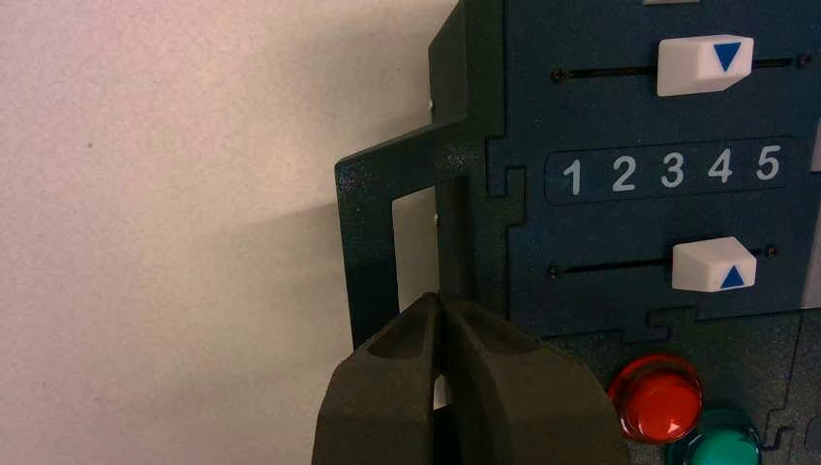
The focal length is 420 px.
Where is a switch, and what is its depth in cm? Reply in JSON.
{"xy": [705, 62], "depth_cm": 9.7}
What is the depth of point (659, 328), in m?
0.123
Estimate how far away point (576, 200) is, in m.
0.110
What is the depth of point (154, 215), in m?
0.174
